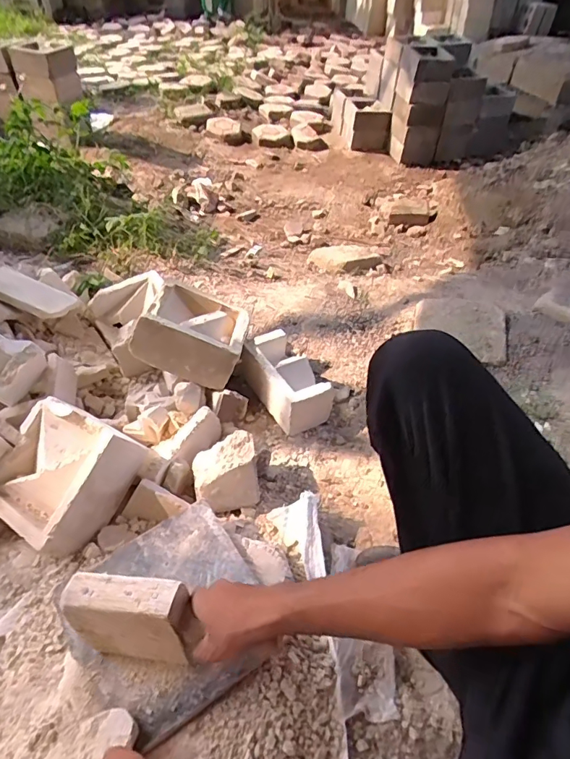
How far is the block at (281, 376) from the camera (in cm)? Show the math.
Edge pixels: (253, 338), (320, 425)
Physical span ≈ 22.8 cm
Span in pixels = √((320 − 253)² + (425 − 338)²) = 110 px
Focal length ≈ 470 px
Distance from the camera = focal length × physical span ÷ span in pixels = 470 × 22.8 ÷ 110 = 97.4 cm
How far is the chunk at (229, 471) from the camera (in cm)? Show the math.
Edge pixels: (231, 433), (230, 511)
Physical span ≈ 13.4 cm
Span in pixels = √((231 − 230)² + (511 − 433)²) = 78 px
Distance from the camera = focal length × physical span ÷ span in pixels = 470 × 13.4 ÷ 78 = 80.7 cm
